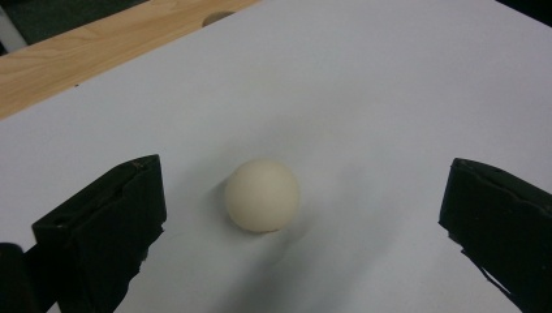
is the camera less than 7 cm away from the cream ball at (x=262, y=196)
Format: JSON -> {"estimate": false}
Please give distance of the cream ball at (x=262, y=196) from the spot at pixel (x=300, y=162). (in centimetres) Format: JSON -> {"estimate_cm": 5.9}
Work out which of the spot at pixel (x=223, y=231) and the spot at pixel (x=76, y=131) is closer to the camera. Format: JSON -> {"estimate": "spot at pixel (x=223, y=231)"}
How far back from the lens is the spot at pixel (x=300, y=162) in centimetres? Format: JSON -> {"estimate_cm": 19.0}
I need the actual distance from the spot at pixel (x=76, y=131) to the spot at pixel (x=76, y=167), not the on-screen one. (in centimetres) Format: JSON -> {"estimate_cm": 2.9}
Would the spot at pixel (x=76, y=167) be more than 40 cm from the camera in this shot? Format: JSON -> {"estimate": false}
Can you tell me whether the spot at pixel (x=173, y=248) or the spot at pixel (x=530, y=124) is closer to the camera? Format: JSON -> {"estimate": "spot at pixel (x=173, y=248)"}
